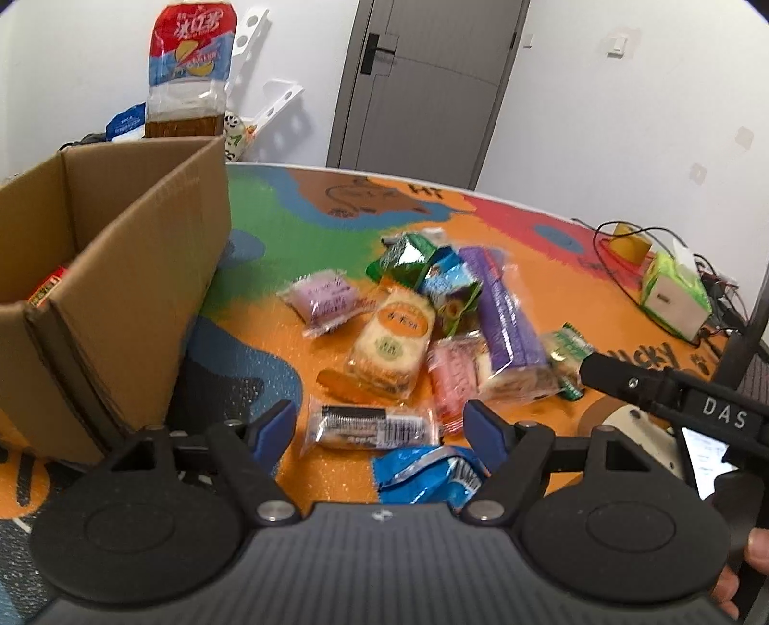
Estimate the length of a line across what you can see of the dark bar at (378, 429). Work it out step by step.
Actual size ≈ 6.5 cm
Edges: (307, 424), (442, 435)
Size in pixels = sqrt((442 - 307)^2 + (435 - 424)^2) = 135 px
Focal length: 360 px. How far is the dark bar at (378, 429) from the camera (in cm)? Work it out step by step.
Depth = focal length * actual size / size in pixels = 360 * 6.5 / 135 = 17.3 cm
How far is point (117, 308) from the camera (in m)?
0.09
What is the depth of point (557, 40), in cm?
109.2
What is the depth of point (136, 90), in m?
1.26
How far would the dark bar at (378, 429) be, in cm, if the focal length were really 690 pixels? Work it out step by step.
Depth = focal length * actual size / size in pixels = 690 * 6.5 / 135 = 33.2 cm
